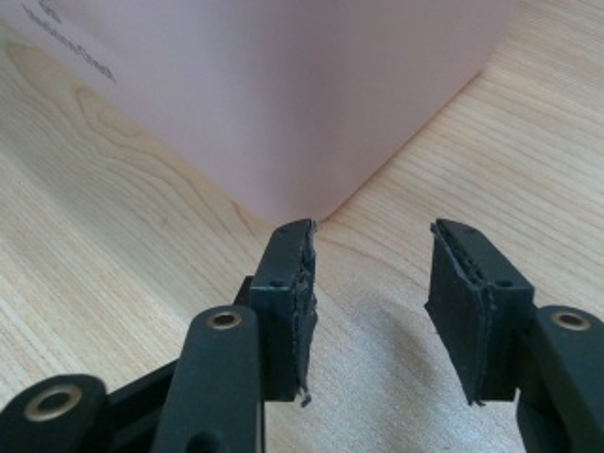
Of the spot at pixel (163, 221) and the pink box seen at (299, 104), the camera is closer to the pink box seen at (299, 104).
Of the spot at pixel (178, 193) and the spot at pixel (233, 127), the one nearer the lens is the spot at pixel (233, 127).
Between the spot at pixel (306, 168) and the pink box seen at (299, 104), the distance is 39 millimetres.
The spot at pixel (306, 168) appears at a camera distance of 122 millimetres.
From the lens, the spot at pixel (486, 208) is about 147 millimetres away.
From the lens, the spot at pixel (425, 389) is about 116 millimetres away.
